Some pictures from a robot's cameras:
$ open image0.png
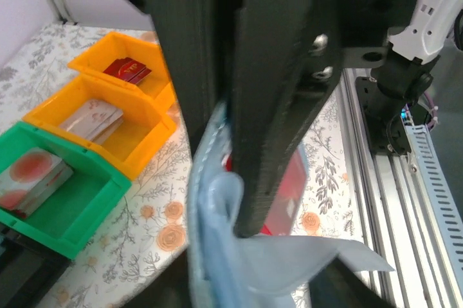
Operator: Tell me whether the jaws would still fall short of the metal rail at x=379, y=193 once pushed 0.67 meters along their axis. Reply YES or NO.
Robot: NO.
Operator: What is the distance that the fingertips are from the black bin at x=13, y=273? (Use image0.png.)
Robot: Approximately 0.424 meters.
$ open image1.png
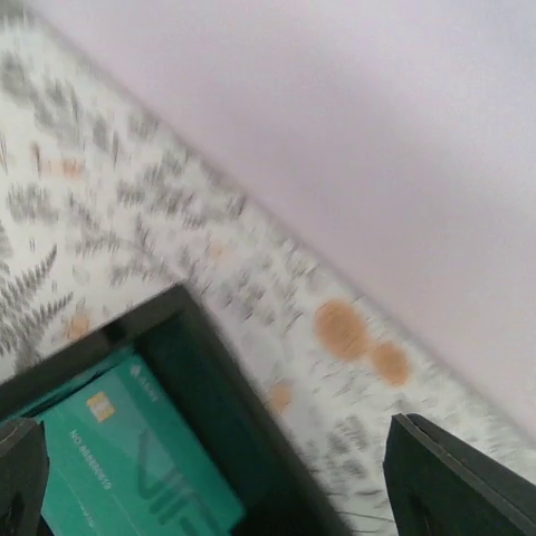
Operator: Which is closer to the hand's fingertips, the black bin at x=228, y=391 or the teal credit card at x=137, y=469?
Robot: The black bin.
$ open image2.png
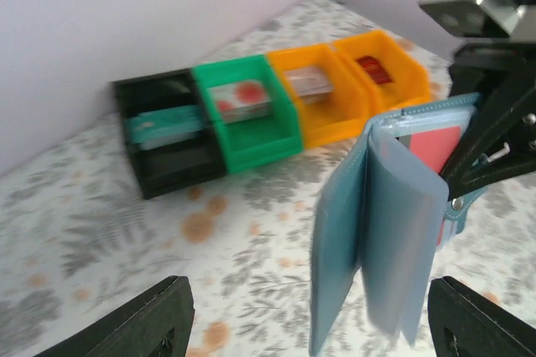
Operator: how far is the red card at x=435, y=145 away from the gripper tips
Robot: Approximately 0.127 meters.
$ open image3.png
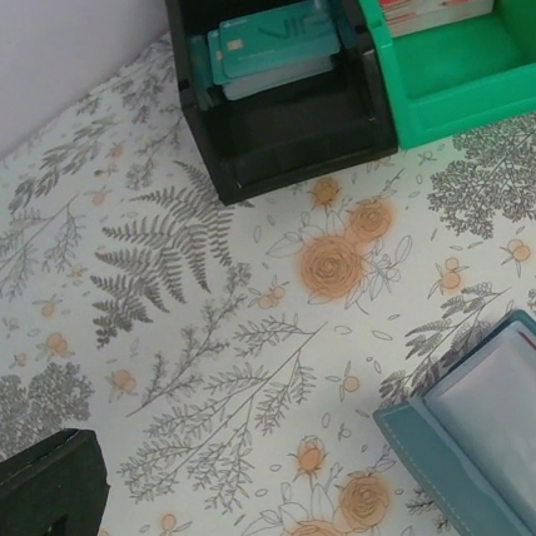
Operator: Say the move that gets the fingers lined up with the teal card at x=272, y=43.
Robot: Left: 0.063 meters and up: 0.051 meters.
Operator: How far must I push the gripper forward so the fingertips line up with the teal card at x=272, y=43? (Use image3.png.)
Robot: Approximately 0.363 meters.
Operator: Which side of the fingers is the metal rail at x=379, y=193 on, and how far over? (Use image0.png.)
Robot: Right: 0.194 meters.
